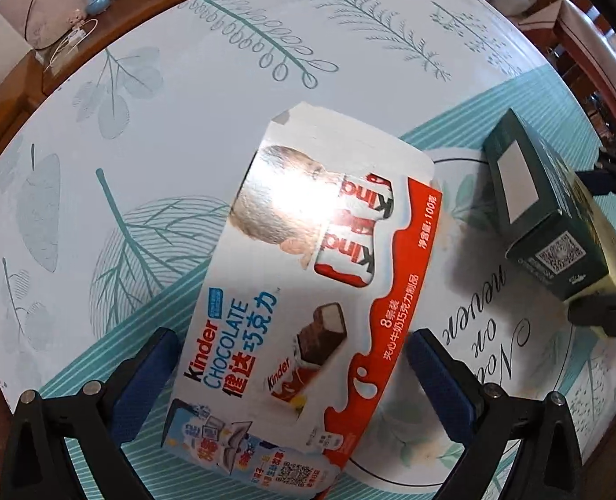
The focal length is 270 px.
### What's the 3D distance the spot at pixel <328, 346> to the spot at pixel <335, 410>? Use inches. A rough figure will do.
1 inch.

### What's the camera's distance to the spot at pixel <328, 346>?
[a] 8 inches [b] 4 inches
b

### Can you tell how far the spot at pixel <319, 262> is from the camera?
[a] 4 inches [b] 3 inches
a

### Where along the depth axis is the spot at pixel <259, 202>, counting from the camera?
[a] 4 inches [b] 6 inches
a

